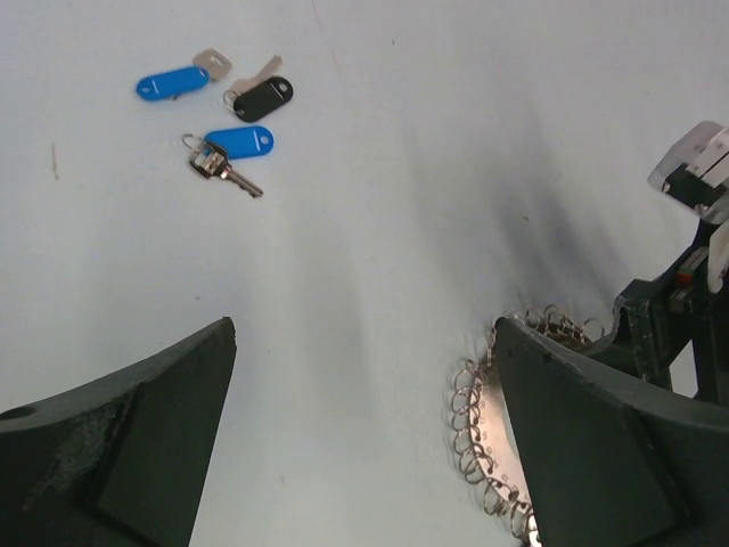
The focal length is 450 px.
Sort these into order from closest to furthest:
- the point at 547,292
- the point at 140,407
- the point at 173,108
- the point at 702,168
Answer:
the point at 140,407, the point at 702,168, the point at 173,108, the point at 547,292

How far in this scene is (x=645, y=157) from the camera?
418mm

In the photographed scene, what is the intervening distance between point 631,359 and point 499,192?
166 millimetres

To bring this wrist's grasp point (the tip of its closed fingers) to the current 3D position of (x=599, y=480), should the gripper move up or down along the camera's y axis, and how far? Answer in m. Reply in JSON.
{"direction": "down", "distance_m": 0.021}

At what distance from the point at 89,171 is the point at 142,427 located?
0.248 metres

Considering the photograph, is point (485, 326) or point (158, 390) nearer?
point (158, 390)

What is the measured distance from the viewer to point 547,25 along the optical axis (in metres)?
0.422

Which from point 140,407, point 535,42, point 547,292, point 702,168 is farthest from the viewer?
point 535,42

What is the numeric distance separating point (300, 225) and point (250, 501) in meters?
0.176

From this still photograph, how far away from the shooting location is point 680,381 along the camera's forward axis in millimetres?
370

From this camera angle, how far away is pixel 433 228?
336 mm

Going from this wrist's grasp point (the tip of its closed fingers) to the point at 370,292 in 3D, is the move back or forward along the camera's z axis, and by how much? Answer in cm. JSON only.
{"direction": "forward", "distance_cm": 16.1}

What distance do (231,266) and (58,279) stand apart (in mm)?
98

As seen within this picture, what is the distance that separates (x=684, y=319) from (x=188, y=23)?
14.72 inches

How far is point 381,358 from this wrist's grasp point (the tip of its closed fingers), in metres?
0.157

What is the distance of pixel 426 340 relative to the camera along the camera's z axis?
314 mm

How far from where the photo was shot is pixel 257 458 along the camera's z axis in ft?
0.875

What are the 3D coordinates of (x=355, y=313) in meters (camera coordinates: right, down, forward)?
(-0.009, 0.025, 0.304)

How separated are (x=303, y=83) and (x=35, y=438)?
1.051 feet

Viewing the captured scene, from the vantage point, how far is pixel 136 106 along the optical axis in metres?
0.294

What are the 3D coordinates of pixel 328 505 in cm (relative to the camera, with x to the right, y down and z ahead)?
(-2.4, 14.0, 27.2)

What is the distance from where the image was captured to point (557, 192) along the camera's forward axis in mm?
378

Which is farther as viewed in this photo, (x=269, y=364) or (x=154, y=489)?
(x=269, y=364)

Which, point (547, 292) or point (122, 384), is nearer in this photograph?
point (122, 384)

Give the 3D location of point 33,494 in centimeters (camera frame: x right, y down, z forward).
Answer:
(-4.7, 3.0, 6.1)

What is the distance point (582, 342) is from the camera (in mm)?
347

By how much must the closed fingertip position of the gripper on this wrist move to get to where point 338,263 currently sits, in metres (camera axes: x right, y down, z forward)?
(-0.019, -0.027, 0.159)
